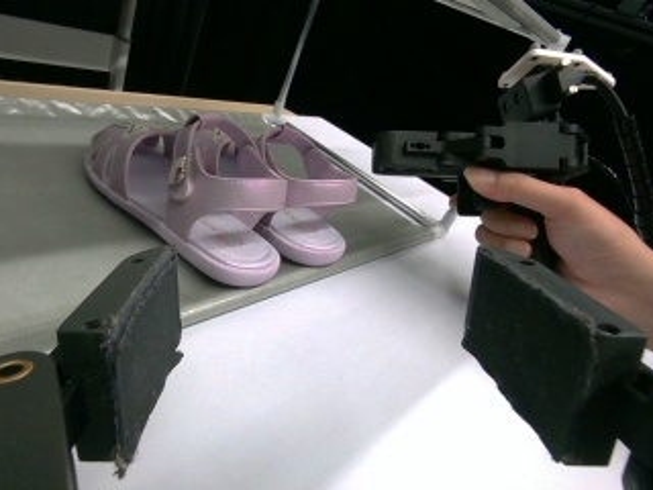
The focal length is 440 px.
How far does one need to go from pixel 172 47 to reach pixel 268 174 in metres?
1.710

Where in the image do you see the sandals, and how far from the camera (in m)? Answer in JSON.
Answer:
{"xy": [223, 194], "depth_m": 0.228}

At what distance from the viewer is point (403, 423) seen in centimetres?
22.8

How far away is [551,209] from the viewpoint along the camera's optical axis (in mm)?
295

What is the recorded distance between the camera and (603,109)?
3.778 ft

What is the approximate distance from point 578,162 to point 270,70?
153.5cm

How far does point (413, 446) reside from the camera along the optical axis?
8.63 inches

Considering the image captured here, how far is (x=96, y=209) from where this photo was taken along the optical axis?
0.873ft

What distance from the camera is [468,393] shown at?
0.270 metres

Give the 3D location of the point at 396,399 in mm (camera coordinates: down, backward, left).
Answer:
(82, -241, -37)

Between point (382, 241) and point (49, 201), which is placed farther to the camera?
point (382, 241)

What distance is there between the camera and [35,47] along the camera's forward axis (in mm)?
1522

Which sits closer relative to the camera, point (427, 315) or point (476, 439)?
point (476, 439)

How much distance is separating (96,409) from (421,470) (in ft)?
0.591

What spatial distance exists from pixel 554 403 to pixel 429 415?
175 mm

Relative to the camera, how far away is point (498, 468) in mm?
231

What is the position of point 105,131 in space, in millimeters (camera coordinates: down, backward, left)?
(-78, -291, 152)

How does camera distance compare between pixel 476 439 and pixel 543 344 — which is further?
pixel 476 439
